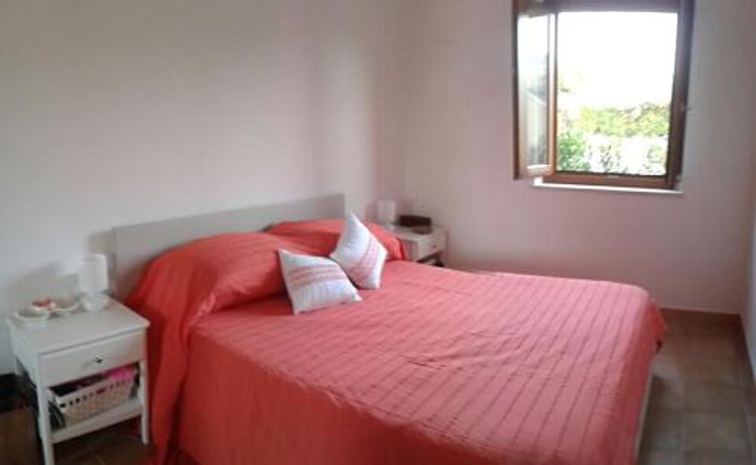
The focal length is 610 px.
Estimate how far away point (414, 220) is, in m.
4.46
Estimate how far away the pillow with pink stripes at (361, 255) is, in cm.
303.9
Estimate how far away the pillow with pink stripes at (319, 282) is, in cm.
274.0
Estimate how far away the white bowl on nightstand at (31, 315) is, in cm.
232.0
